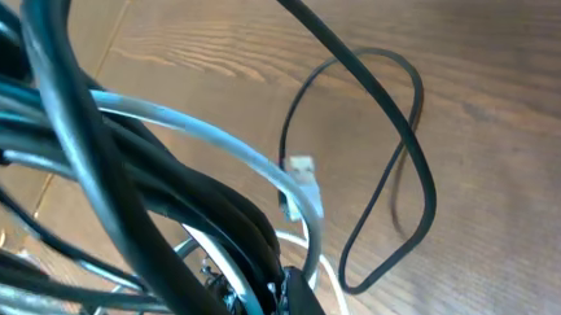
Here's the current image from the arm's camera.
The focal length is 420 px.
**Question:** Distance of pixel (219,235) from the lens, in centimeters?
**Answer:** Depth: 8.9 centimeters.

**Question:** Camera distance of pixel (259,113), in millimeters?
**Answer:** 513 millimeters.

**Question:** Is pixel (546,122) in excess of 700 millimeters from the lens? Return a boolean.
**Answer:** False

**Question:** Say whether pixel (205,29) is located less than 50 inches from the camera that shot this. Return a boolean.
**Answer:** True

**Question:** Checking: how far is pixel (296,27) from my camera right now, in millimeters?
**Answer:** Looks like 519 millimeters.

